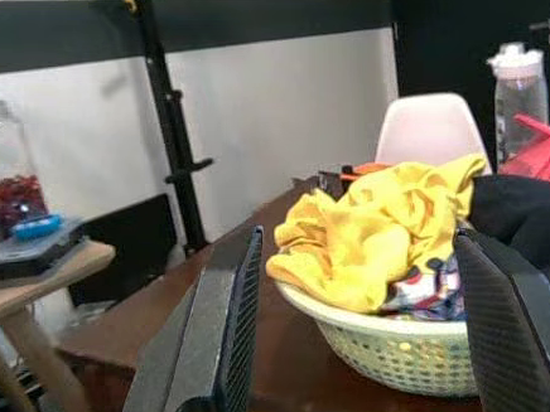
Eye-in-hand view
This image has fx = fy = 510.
Prompt: What's the depth of the point at (x=42, y=203) in this frame? Tell me briefly.
Response: Looks like 825 millimetres.

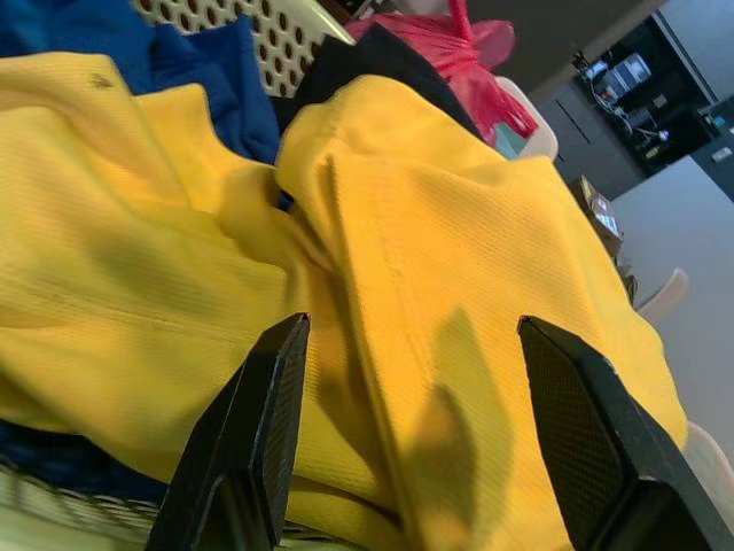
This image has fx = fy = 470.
Prompt: What's the depth of the point at (x=47, y=183) in this frame? Tell me briefly.
Response: Looks like 117 millimetres.

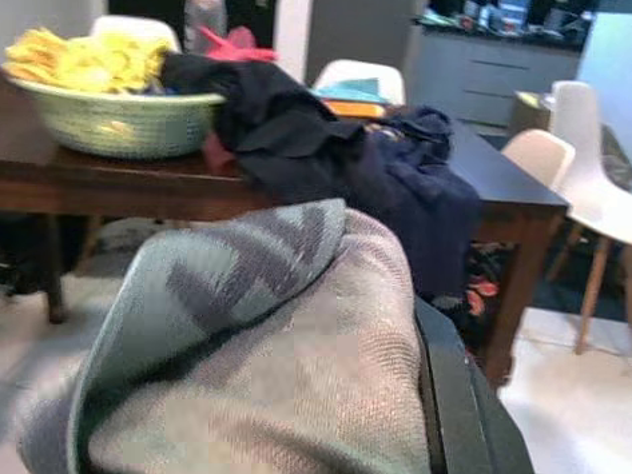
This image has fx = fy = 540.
Prompt: What's the depth of the point at (x=271, y=417) in this frame? Tell me briefly.
Response: Looks like 67 millimetres.

